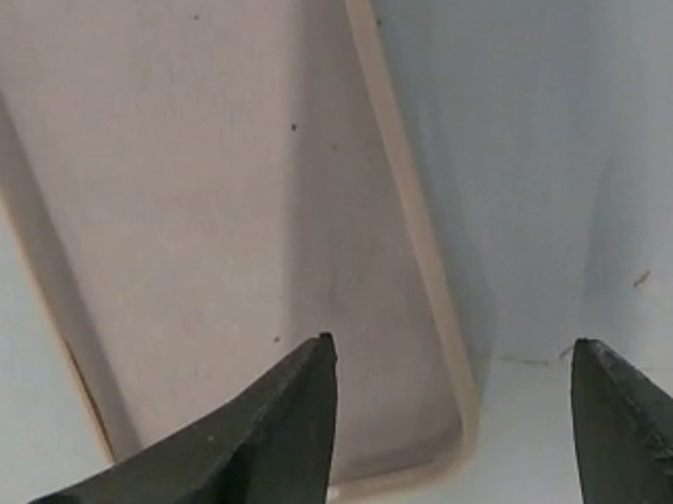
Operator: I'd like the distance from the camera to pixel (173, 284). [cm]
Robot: 17.1 centimeters, roughly.
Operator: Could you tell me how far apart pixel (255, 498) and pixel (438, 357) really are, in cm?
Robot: Somewhere around 7.8 centimeters.
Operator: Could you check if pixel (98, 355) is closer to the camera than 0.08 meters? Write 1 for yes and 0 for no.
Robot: 0
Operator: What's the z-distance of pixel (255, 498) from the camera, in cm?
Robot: That's 9.2 centimeters.
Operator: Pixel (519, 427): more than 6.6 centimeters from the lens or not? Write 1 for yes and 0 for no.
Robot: 1
